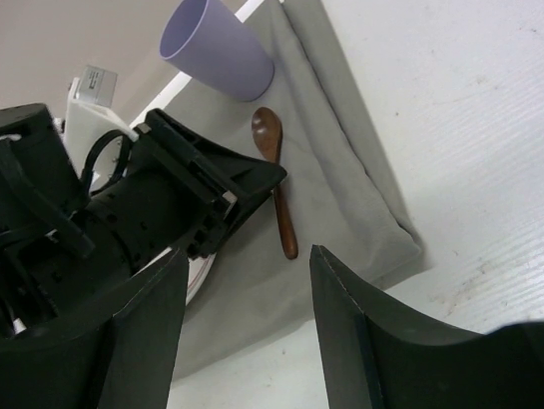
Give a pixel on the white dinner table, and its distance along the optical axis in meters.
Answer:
[480,92], 0.266 meters

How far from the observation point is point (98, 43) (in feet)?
1.83

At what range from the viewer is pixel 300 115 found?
0.35 meters

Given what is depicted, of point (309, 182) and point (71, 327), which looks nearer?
point (71, 327)

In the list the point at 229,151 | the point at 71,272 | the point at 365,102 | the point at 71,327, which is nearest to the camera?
the point at 71,327

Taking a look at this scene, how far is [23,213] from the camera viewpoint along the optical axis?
0.18 meters

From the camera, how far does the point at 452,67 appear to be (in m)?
0.29

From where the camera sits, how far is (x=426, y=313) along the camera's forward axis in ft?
0.79

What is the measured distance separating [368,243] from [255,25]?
316mm

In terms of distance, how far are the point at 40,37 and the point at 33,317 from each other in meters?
0.49

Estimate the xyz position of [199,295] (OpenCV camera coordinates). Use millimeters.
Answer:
(-70, 86, 374)

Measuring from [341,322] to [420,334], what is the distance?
0.96 inches

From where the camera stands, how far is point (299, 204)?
32.3 centimetres

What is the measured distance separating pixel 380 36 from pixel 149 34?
1.195 ft

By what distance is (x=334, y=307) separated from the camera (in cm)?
9.7

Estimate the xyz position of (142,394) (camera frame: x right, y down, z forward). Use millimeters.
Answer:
(-30, 44, 90)

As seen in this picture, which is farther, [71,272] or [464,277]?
[464,277]

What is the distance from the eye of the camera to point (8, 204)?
6.98 inches
